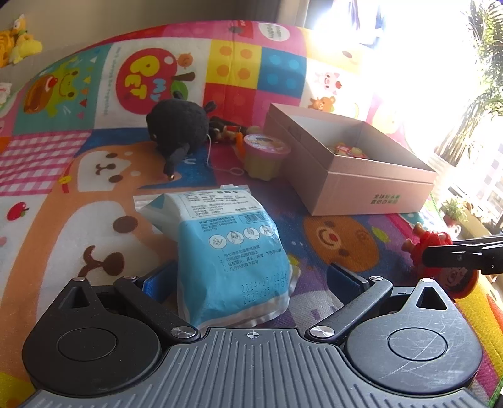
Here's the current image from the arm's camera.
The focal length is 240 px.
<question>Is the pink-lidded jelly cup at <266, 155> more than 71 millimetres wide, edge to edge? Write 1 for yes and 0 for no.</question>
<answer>0</answer>
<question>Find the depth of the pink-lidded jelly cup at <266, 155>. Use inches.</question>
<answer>Somewhere near 9.6 inches.</answer>
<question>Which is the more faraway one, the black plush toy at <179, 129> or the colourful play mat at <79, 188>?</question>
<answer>The more distant is the black plush toy.</answer>
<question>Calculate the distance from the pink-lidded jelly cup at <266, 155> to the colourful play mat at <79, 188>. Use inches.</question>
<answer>It's about 8.3 inches.</answer>
